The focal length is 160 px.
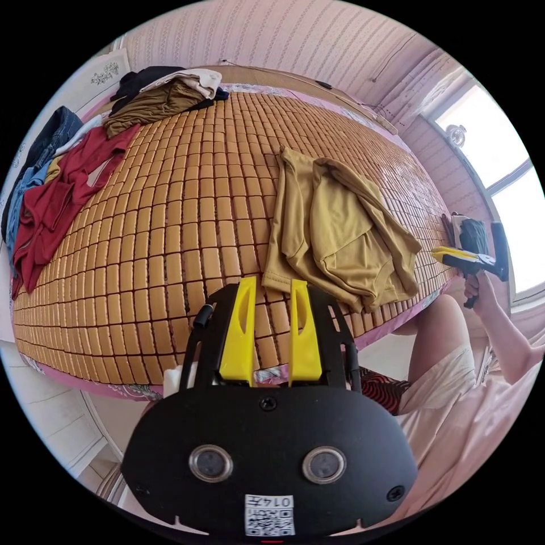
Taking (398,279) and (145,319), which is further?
(398,279)

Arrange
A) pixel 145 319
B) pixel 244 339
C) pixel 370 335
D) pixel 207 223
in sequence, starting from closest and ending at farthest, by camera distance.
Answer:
pixel 244 339 → pixel 145 319 → pixel 207 223 → pixel 370 335

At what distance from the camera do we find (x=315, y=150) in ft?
0.962

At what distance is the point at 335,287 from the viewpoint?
21.5cm

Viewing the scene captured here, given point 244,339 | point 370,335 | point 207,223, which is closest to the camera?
point 244,339

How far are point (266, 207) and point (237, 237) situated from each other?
0.064 m

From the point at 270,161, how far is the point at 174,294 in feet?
0.864

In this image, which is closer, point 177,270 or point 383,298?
point 177,270

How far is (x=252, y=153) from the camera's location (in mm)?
238

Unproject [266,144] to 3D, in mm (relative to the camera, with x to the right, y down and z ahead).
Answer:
(-17, -267, 254)

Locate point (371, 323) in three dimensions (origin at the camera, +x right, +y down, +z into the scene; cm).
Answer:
(15.5, 7.3, 22.4)

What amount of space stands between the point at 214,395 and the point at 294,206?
0.793ft

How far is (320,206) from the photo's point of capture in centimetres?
23.2

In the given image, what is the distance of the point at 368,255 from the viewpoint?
0.247 meters

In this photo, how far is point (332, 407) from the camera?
0.044 metres

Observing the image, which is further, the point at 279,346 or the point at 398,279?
the point at 398,279

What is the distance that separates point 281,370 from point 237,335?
0.457 ft

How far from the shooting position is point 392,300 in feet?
0.790

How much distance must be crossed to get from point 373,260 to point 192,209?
0.975ft

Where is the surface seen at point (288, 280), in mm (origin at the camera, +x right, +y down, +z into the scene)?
(17, 3, 201)

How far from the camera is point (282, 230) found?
21.2cm

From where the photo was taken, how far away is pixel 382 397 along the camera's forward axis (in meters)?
0.252
